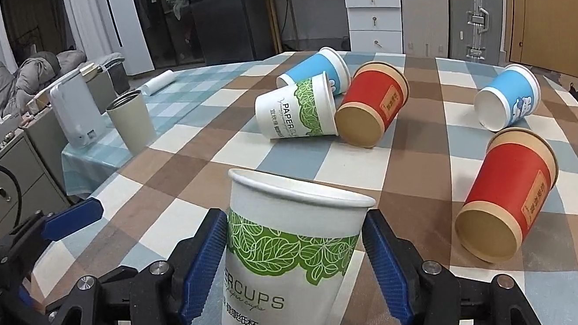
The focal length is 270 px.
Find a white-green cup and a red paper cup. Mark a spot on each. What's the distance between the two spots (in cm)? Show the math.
White-green cup: pixel (297, 110), depth: about 27.9 cm
Red paper cup: pixel (377, 92), depth: about 26.6 cm
Gap in the image plane: about 8.5 cm
Depth gap = 27.9 - 26.6 = 1.3 cm
Distance = sqrt(gap in the image plane^2 + depth gap^2) = sqrt(8.5^2 + 1.3^2) = 8.6 cm
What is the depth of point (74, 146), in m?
0.63
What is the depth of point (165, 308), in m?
0.06
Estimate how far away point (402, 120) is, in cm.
31.7
